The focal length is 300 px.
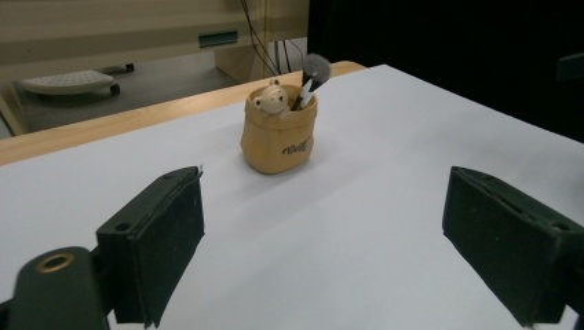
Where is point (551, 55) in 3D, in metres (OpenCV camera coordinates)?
(0.769, -0.326, 0.882)

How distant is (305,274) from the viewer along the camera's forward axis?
24.4cm

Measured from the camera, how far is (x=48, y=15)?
41.96 inches

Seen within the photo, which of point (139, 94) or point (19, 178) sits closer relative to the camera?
point (19, 178)

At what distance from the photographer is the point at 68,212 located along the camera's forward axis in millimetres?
274

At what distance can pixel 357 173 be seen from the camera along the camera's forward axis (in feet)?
1.16

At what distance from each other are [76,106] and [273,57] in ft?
3.73

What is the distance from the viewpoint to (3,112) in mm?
1098

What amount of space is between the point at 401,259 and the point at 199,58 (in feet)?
7.77

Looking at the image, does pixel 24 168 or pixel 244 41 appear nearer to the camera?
pixel 24 168

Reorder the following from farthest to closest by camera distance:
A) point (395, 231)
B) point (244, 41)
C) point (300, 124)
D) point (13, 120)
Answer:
point (244, 41) > point (13, 120) > point (300, 124) > point (395, 231)

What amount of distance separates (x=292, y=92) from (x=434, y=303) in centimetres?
25.2

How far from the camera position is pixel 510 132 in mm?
465

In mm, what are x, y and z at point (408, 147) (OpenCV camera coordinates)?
(157, -24, 407)

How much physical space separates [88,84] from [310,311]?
6.013 ft

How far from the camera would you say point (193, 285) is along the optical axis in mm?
229

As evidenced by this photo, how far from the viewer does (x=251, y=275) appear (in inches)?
9.42

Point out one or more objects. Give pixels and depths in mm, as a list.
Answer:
- holder [278, 136]: 307 mm
- makeup brush [311, 74]: 252 mm
